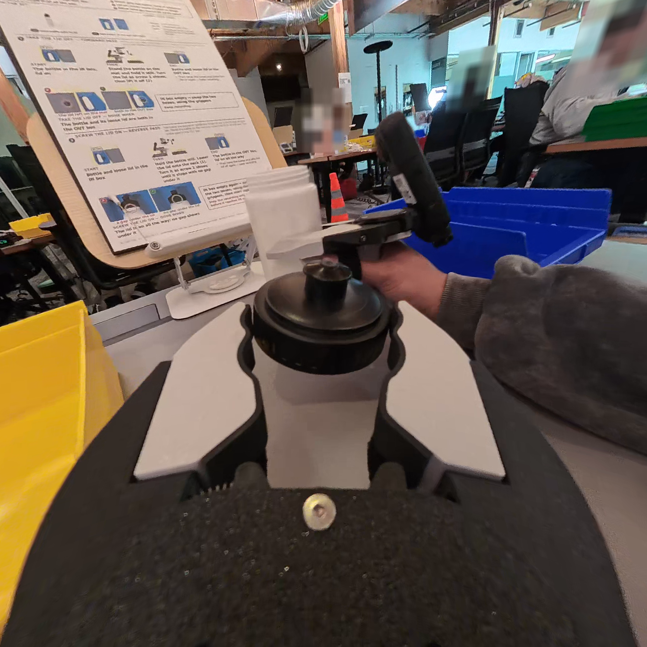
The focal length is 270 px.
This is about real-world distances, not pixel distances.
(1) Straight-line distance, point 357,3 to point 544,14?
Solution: 11.7 feet
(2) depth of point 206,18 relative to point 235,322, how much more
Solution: 12.7 feet
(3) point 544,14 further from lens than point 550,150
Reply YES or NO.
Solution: YES
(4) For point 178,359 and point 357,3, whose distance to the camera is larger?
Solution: point 357,3
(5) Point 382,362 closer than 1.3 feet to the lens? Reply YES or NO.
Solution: YES
